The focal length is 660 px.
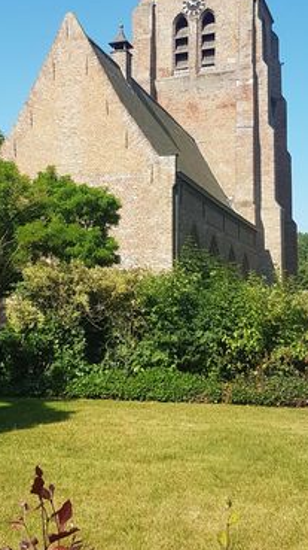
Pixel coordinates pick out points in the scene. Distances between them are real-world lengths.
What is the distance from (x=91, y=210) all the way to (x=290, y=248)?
65.3ft

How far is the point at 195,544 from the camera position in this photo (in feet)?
16.0

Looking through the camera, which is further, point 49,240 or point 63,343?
point 49,240

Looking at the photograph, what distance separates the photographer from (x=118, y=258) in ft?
69.6

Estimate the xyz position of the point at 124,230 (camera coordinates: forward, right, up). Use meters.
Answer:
(23.33, -1.05, 1.58)

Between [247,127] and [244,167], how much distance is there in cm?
204

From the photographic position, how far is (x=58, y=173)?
25.1 meters

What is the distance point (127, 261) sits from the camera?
23.1 m

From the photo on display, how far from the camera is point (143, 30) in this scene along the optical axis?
35890 millimetres

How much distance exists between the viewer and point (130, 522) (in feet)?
17.7

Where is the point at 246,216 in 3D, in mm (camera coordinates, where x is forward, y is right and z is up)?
(33430, 4656, 2940)

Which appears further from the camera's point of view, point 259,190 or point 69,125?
point 259,190

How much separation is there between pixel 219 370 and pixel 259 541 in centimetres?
1035

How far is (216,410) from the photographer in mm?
12863

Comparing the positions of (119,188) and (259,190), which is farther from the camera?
(259,190)

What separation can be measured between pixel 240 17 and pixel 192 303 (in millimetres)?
23681

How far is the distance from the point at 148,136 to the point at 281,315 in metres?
11.5

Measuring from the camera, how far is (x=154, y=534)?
5.10 meters

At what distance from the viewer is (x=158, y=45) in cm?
3597

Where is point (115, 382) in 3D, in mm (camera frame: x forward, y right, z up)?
(14755, -865, -2386)

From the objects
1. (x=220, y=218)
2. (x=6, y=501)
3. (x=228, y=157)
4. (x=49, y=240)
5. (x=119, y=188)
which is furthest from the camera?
(x=228, y=157)

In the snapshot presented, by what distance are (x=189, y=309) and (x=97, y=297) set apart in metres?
2.23

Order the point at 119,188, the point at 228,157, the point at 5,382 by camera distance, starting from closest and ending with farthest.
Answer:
the point at 5,382 → the point at 119,188 → the point at 228,157
